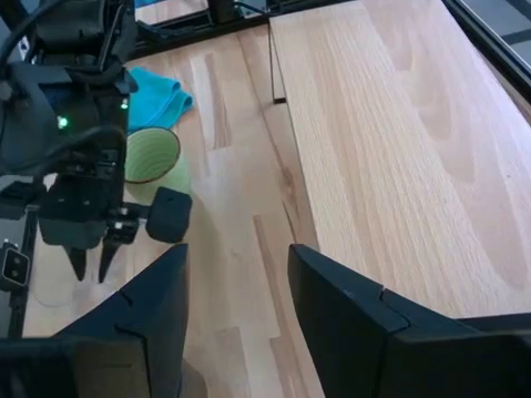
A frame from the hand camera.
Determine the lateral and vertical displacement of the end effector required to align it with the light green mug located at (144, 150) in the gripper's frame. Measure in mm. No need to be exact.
100 left, 49 down
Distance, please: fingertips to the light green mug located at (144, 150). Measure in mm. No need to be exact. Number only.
376
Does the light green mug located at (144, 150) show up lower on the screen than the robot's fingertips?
no
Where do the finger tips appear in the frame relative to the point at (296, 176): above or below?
below
